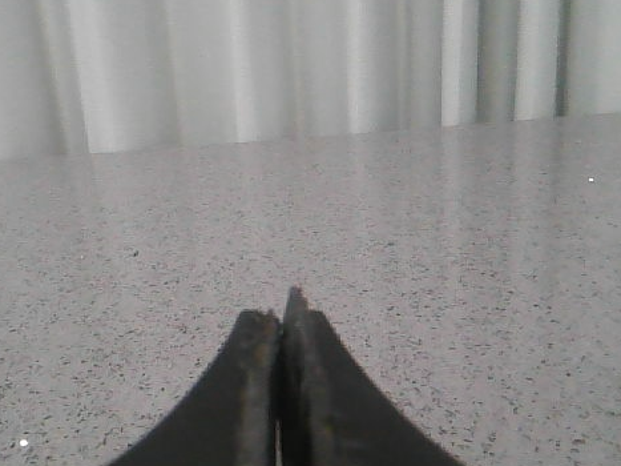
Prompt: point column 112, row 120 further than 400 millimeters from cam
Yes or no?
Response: Yes

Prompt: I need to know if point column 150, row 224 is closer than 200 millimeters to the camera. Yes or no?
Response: No

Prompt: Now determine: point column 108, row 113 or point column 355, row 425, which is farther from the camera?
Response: Farther: point column 108, row 113

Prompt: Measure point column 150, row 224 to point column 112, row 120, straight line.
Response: About 276 millimeters.

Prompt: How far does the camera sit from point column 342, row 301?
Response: Maybe 365 millimeters.

